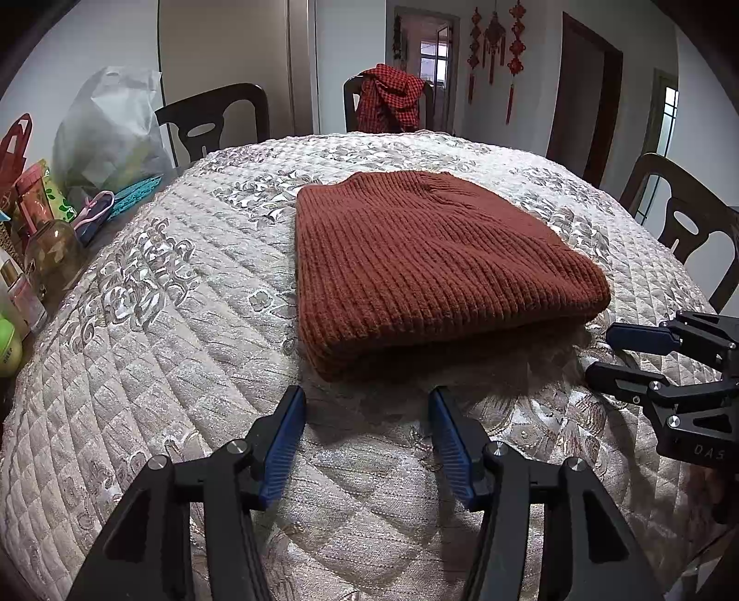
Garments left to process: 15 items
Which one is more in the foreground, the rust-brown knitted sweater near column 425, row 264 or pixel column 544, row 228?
The rust-brown knitted sweater near column 425, row 264.
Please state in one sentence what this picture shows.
The picture shows robotic grippers positioned near a rust-coloured knitted item on a cloth-covered table in a home interior.
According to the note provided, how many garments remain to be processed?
There are 15 garments left to process.
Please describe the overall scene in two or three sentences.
A ribbed, rust-coloured knitted item rests on a table covered with a pale quilted cloth, with dark gripper jaws in the foreground and another gripper at the right. Dark chairs stand around the table, and assorted items are gathered at its left side. Red ornaments hang on the wall in the background.
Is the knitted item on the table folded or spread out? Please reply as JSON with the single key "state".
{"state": "folded"}
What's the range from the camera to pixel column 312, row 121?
Roughly 90.3 centimetres.
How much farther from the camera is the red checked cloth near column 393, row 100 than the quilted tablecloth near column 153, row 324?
Roughly 76.5 centimetres.
